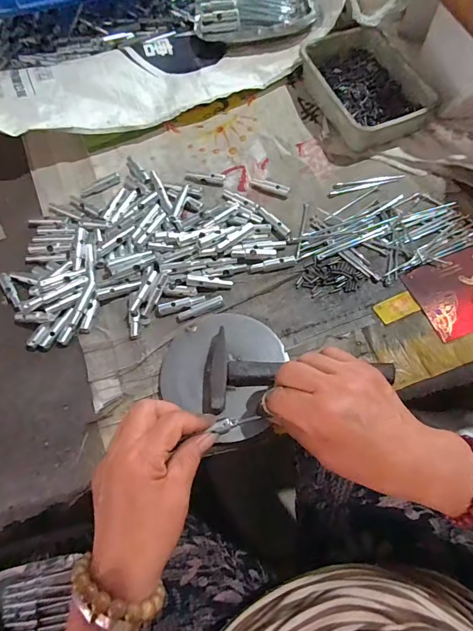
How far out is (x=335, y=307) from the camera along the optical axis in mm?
403

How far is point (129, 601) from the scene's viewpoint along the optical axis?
0.25 m

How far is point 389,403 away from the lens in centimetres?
28.6

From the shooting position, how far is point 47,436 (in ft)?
1.19

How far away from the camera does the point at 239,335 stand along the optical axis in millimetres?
387

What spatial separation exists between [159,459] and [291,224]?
0.989ft

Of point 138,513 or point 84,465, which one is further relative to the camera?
point 84,465

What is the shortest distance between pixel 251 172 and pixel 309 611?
0.49 metres

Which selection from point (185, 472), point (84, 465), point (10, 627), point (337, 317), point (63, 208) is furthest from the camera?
point (10, 627)

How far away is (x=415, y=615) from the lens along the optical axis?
339mm

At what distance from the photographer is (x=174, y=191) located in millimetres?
468

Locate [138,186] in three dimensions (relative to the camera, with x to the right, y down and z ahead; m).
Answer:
(-0.125, -0.165, 0.481)

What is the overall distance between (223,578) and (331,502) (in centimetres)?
16.0

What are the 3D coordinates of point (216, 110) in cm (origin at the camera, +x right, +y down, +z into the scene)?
(-2.9, -29.0, 53.5)

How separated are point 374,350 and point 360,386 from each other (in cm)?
10.9

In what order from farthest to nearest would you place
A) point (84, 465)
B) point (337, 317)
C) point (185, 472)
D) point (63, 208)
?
point (63, 208), point (337, 317), point (84, 465), point (185, 472)

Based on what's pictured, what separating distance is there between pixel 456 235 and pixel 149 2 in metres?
0.59

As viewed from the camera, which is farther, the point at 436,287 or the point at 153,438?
the point at 436,287

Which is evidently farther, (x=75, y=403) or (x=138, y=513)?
(x=75, y=403)

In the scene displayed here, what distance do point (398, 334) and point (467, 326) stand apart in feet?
0.24

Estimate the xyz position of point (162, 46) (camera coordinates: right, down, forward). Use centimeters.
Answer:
(-11.2, -40.6, 56.9)

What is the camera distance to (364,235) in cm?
43.3

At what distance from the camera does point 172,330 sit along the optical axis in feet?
1.30
